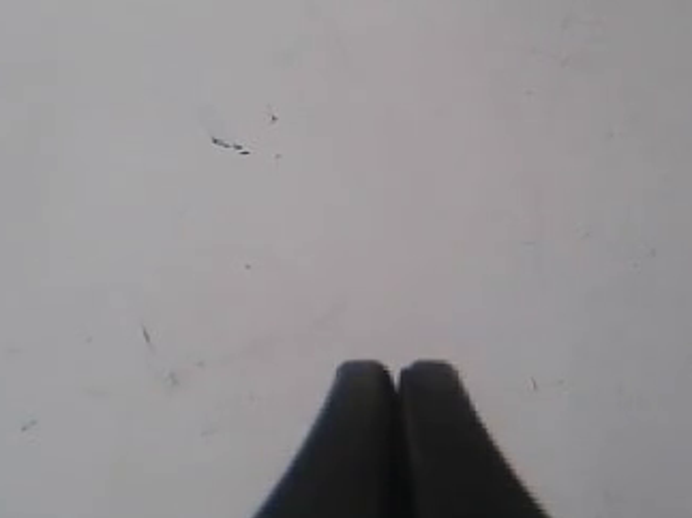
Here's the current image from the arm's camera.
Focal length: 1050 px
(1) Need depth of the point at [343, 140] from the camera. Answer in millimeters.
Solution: 316
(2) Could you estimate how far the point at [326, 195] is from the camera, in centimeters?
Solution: 30
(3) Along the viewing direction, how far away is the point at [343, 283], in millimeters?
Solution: 281
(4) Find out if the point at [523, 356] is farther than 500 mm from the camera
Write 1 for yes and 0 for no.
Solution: 0
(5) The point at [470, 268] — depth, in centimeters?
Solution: 28
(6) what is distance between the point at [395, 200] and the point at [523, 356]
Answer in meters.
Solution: 0.06
